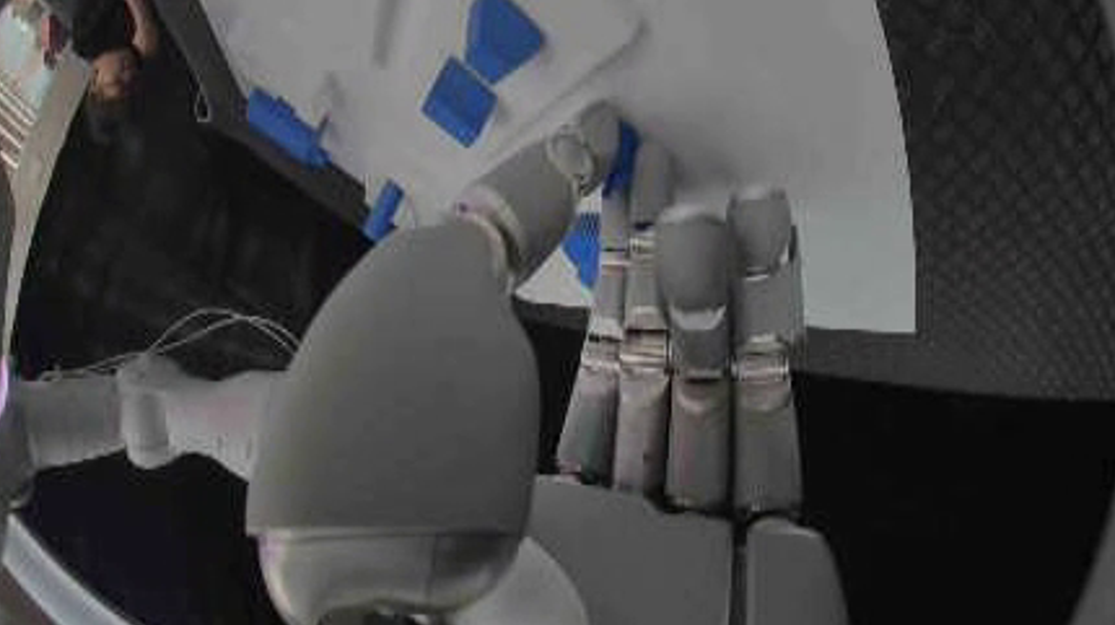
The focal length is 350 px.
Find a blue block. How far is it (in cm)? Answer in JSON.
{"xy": [501, 37], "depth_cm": 8.4}
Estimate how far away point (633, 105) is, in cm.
10.9
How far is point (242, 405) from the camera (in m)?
0.309
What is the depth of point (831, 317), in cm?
14.5
